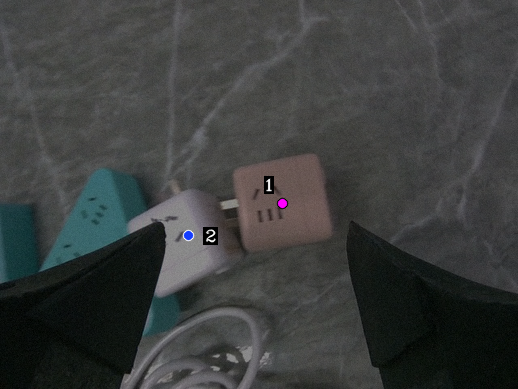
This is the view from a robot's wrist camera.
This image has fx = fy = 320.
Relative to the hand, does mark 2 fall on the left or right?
left

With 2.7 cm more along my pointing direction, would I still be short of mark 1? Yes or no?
Yes

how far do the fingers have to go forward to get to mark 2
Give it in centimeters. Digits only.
2.9

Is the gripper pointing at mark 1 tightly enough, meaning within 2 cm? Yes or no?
No

